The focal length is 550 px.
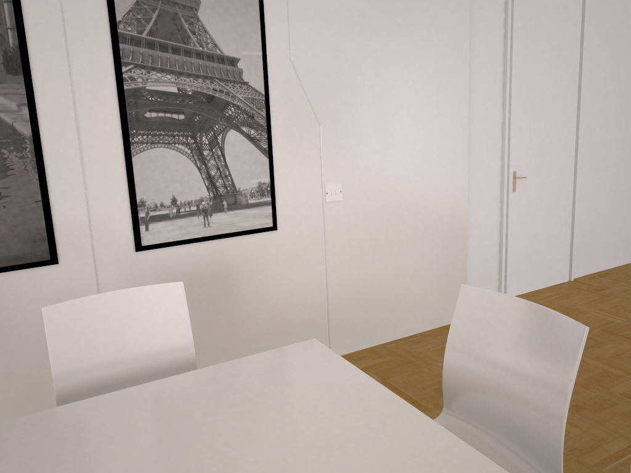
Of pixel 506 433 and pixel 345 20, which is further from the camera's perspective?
pixel 345 20

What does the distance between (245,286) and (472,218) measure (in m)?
1.90

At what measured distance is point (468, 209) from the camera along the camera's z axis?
4.05 metres

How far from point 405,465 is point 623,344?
281 cm

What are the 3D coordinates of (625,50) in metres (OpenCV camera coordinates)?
(2.64, -1.49, 4.64)

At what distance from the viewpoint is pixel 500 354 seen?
171 centimetres

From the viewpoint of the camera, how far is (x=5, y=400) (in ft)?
8.45

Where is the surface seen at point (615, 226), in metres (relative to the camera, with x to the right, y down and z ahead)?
(2.72, 0.02, 4.96)

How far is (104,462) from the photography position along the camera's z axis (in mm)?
1313

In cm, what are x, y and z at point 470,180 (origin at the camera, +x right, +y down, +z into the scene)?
(114, -33, 401)

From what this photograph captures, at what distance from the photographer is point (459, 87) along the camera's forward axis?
3613 mm

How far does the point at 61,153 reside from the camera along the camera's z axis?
2528 mm

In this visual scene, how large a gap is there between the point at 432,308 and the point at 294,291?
1.11 metres

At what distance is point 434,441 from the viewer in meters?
1.34

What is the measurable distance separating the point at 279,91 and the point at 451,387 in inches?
72.5

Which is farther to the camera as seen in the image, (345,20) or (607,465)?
(345,20)

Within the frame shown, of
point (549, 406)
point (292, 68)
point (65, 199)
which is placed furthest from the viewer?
point (292, 68)

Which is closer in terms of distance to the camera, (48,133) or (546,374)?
(546,374)

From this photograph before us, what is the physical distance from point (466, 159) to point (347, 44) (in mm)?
1193

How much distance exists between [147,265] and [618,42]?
4213 millimetres

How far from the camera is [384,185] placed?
3443 millimetres

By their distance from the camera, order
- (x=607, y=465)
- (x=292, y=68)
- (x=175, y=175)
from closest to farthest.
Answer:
(x=607, y=465)
(x=175, y=175)
(x=292, y=68)

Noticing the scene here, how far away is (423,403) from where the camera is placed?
2878mm
